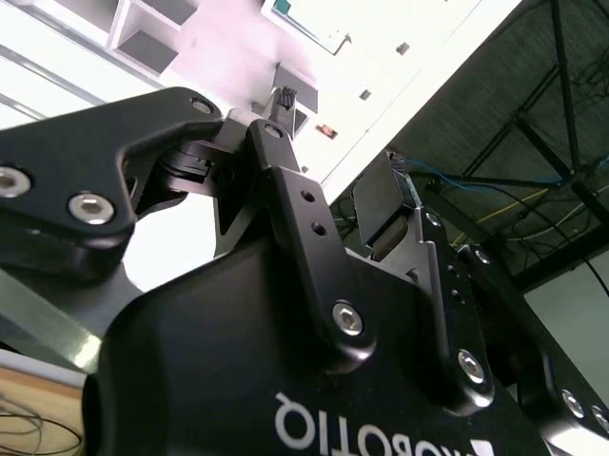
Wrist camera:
What's the range from the camera to the point at column 608, row 328? Use a full sentence. Answer: Measured from the camera, the point at column 608, row 328 is 103.8 cm away.
camera to the point at column 598, row 153 distance pls
Use a full sentence. Answer: The picture puts the point at column 598, row 153 at a depth of 121.7 cm.
Check which of the point at column 202, row 33 and the point at column 528, row 399 is farther from the camera. Use a full sentence. Answer: Between the point at column 202, row 33 and the point at column 528, row 399, the object deeper in the scene is the point at column 202, row 33.
